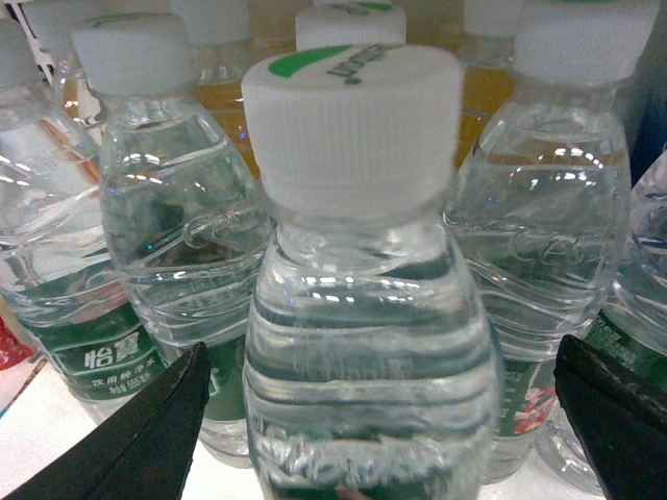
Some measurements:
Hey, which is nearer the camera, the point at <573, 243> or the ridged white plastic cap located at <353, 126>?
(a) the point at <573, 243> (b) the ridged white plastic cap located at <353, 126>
b
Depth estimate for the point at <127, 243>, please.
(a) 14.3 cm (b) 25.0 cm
a
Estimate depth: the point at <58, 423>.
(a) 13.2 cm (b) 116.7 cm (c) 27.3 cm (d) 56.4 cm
c
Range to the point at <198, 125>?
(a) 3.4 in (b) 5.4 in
b
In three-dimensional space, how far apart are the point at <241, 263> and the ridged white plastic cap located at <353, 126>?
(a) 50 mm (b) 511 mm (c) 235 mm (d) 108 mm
d
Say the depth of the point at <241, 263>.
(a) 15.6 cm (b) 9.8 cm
a
